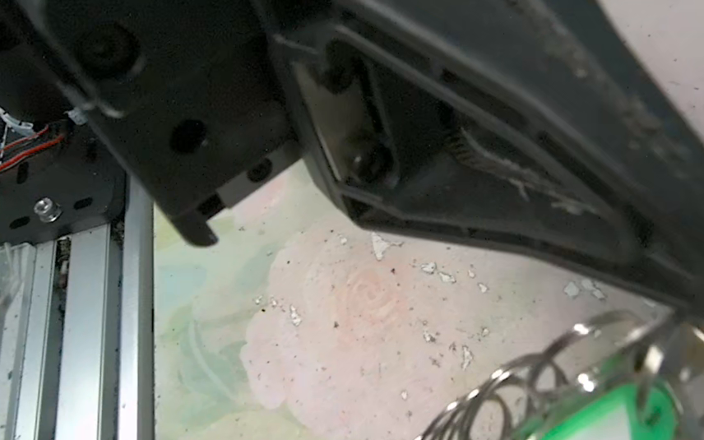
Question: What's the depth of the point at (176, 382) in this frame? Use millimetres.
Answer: around 305 millimeters

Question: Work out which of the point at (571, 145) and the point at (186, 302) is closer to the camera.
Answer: the point at (571, 145)

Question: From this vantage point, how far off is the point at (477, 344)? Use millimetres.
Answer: around 268 millimeters

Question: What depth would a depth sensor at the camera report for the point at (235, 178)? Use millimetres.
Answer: around 108 millimeters

